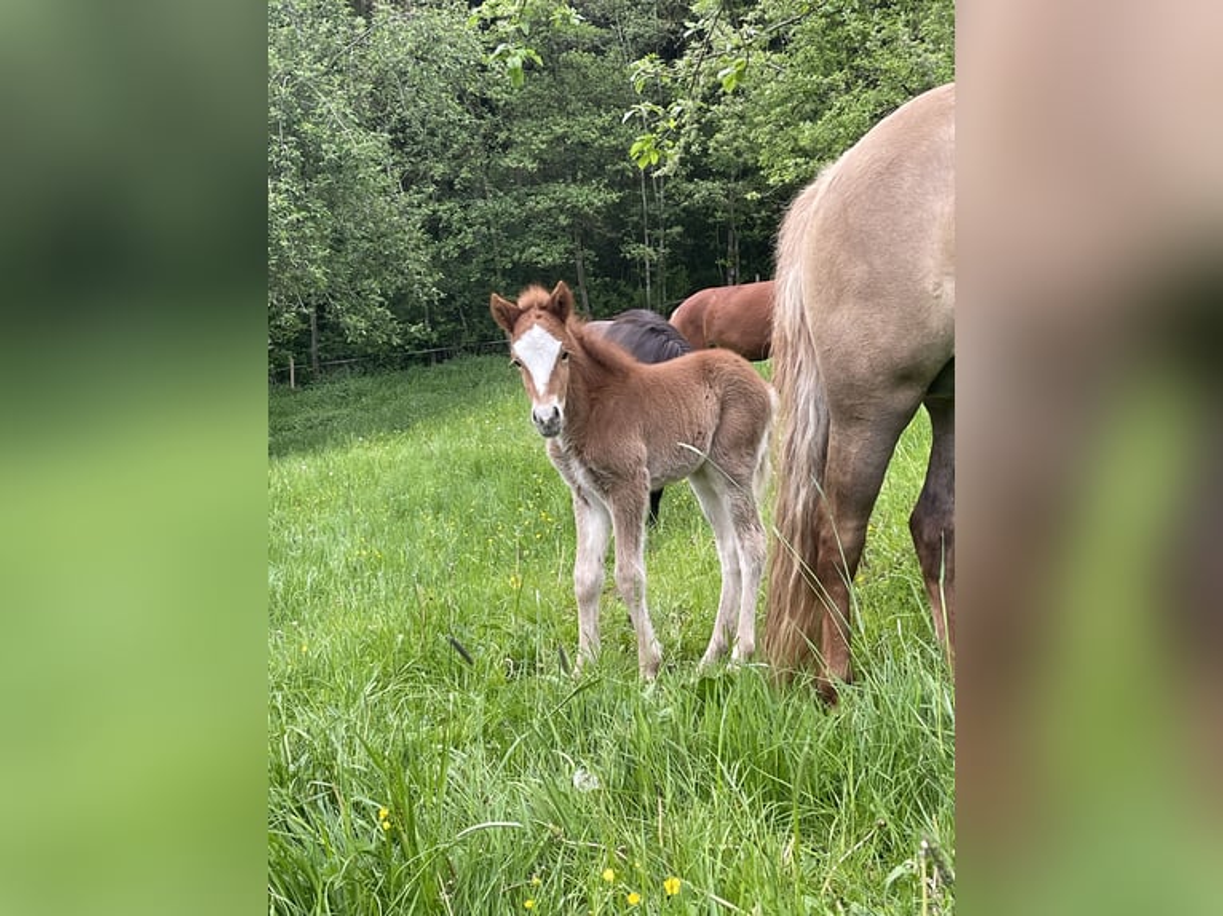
How long is it, the foal at 644,454? [feet] Digits only.

3.9

Which one's further back, the adult horse at 864,377 or the foal at 644,454?

foal

